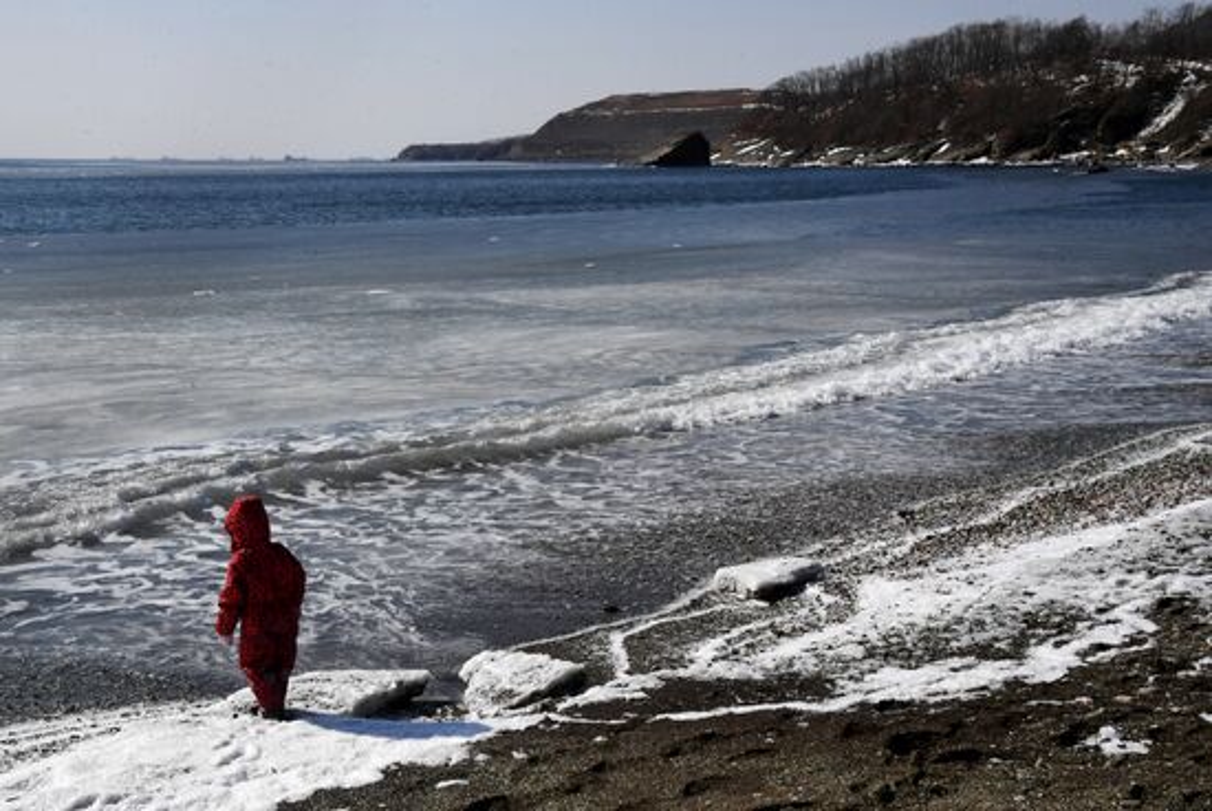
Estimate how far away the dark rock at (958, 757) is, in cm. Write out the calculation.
Endpoints: (937, 755), (983, 758)
True size ≈ 21.1 cm
Size in the image = √((983 - 937)² + (758 - 755)²) = 46 px
Focal length ≈ 1320 px
Distance from the camera = focal length × true size / size in the image = 1320 × 21.1 / 46 = 605.5 cm
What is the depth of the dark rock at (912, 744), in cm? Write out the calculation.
Endpoints: (884, 748), (941, 736)
True size ≈ 27.6 cm
Size in the image = √((941 - 884)² + (748 - 736)²) = 58 px
Distance from the camera = focal length × true size / size in the image = 1320 × 27.6 / 58 = 628.1 cm
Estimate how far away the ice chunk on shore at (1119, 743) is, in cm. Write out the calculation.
Endpoints: (1094, 733), (1147, 754)
True size ≈ 26.1 cm
Size in the image = √((1147 - 1094)² + (754 - 733)²) = 57 px
Distance from the camera = focal length × true size / size in the image = 1320 × 26.1 / 57 = 604.4 cm
